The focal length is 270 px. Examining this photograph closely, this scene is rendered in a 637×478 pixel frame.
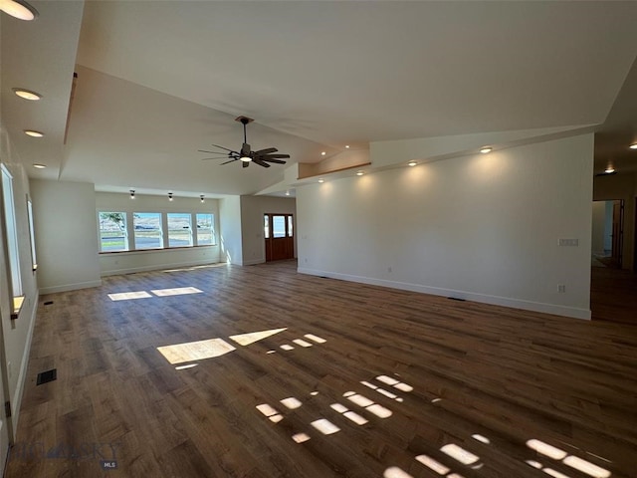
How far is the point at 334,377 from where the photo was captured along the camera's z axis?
2541 millimetres

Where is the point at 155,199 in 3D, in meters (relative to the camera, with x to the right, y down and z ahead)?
(-5.88, -1.42, 9.64)

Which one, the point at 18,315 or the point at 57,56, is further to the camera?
the point at 18,315

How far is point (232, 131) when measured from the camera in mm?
5246

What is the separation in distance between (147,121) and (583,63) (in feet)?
18.5

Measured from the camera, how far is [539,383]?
236cm

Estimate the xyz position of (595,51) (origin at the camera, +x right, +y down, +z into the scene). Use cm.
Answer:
(215, -146, 207)

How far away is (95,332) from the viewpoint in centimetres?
388

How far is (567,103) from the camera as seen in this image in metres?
2.93

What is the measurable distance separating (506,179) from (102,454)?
19.1ft

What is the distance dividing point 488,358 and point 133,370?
12.1 feet

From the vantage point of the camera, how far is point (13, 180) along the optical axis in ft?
10.5

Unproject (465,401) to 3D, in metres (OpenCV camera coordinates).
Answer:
(1.18, 1.31, 2.15)

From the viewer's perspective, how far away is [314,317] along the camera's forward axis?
4258 mm

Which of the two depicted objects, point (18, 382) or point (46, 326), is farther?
point (46, 326)

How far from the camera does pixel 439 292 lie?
209 inches

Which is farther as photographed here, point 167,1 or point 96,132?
point 96,132

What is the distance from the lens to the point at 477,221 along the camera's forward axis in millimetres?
4809

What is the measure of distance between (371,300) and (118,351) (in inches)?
155

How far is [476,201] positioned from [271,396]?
4.58m

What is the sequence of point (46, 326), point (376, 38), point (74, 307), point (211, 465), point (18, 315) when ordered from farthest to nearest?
1. point (74, 307)
2. point (46, 326)
3. point (18, 315)
4. point (376, 38)
5. point (211, 465)

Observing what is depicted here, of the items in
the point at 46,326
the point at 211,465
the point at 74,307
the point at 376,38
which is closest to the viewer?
the point at 211,465

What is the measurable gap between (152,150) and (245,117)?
8.45ft
